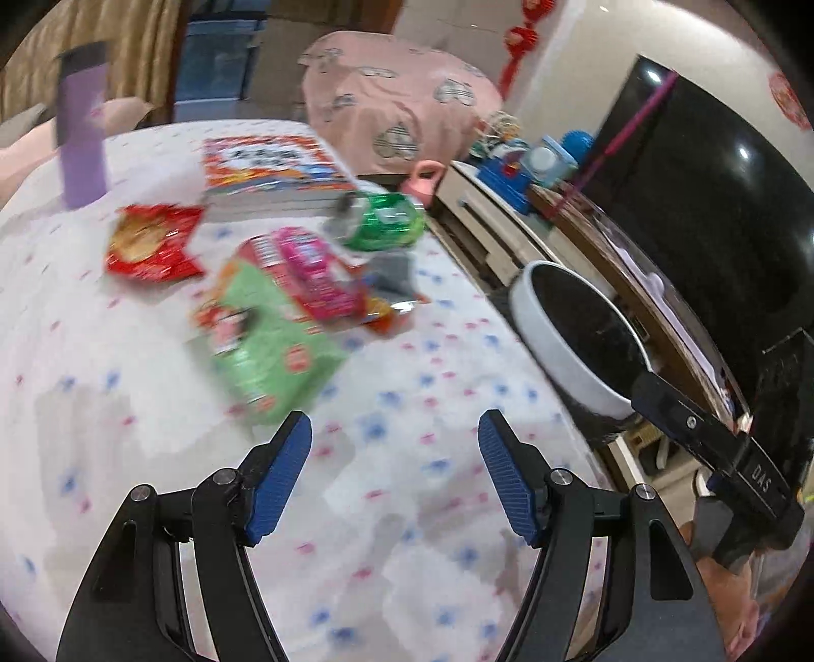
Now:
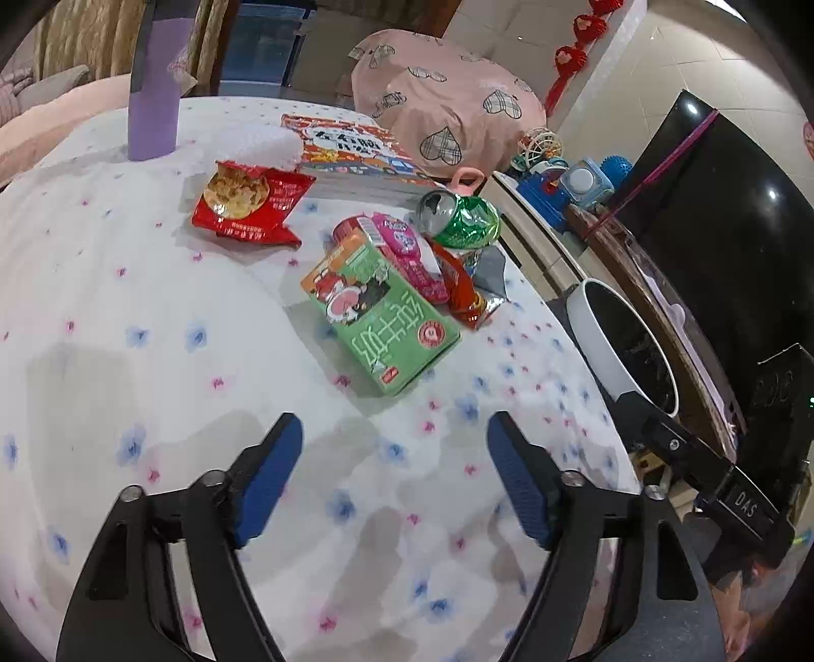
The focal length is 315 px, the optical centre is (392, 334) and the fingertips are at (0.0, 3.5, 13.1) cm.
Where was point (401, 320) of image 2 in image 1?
[270, 347]
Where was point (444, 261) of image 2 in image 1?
[346, 270]
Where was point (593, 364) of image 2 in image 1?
[542, 357]
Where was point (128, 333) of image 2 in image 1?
[58, 385]
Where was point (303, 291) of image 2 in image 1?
[195, 326]
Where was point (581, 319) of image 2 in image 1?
[525, 308]
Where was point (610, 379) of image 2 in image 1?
[562, 371]
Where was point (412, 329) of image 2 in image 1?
[281, 355]
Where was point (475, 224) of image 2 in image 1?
[395, 222]
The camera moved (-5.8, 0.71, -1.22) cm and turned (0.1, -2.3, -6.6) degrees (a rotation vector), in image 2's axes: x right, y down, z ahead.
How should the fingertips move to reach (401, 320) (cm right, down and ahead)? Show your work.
In image 1: (270, 347)
Lens distortion: small
Without the rotation = (270, 347) rotated by (-0.1, 2.3, 6.6) degrees = (284, 334)
Disparity in x = 284 - 401 = -117 px
Pixels from centre = 284 - 392 = -108 px
Depth = (focal length * move right - pixels from centre * move ahead) / disparity = (315 * (-5.8) - (-108) * (-1.22)) / (-117) = (-1827 - 131.76) / (-117) = -1958.76 / (-117) = 16.7 cm
Right of the camera = (x - centre x) * depth / focal length = (401 - 392) * 16.7 / 315 = 0.5 cm
Down from the camera = (y - centre y) * depth / focal length = (320 - 334) * 16.7 / 315 = -0.7 cm
From the fingertips = (right, down, depth) - fingertips = (0.5, -0.7, 16.7) - (0.0, 3.5, 13.1) = (0.5, -4.2, 3.6) cm
Between the fingers? no
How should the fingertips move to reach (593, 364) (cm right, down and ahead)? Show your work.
In image 1: (542, 357)
Lens distortion: too large to triangulate
Estimated depth: about 25.8 cm
Right of the camera: about 19.4 cm
Down from the camera: about 2.9 cm
From the fingertips = (right, down, depth) - fingertips = (19.4, 2.9, 25.8) - (0.0, 3.5, 13.1) = (19.4, -0.6, 12.7) cm
Between the fingers? no
